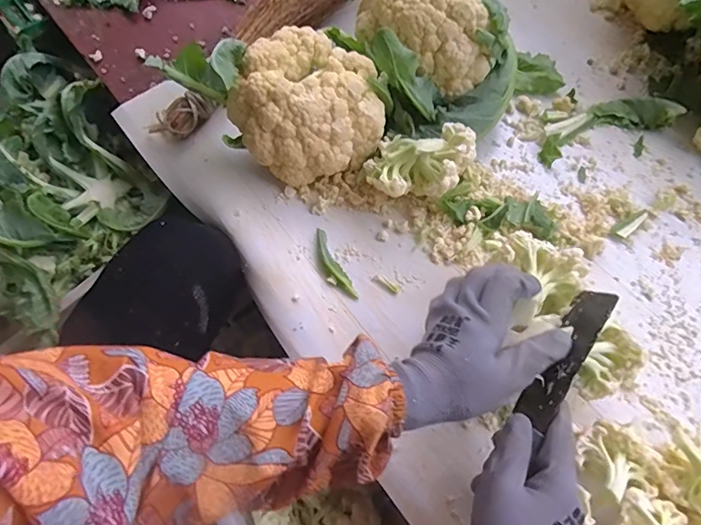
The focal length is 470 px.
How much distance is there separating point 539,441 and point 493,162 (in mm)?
349

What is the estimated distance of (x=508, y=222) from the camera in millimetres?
540

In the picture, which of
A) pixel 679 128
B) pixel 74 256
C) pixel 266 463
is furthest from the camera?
pixel 74 256

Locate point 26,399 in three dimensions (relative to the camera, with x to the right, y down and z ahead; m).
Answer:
(-0.172, 0.073, 0.252)

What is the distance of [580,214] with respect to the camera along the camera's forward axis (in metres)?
0.554

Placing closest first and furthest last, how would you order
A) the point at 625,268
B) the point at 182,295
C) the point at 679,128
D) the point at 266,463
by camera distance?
1. the point at 266,463
2. the point at 182,295
3. the point at 625,268
4. the point at 679,128

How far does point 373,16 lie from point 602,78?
1.076ft

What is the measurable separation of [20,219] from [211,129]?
0.890 feet

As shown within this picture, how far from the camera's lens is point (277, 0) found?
671mm

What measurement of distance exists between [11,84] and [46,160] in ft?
0.493

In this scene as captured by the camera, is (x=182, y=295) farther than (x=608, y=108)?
No

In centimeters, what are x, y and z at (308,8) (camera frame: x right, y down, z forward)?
(-6.0, -37.0, 68.9)

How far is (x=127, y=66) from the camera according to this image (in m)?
0.701

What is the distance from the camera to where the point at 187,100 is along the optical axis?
621 millimetres

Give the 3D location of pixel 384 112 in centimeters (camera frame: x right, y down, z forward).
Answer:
(4.0, -17.8, 56.4)

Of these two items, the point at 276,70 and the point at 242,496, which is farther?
the point at 276,70

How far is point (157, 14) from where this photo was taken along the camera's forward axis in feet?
2.486

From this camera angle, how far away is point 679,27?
0.645 m

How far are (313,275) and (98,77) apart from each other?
462 mm

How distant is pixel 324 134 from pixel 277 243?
13.6cm

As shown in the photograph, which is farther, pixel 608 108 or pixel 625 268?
pixel 608 108

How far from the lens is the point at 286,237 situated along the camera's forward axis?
56.0 centimetres

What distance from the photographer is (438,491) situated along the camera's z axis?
44.0cm
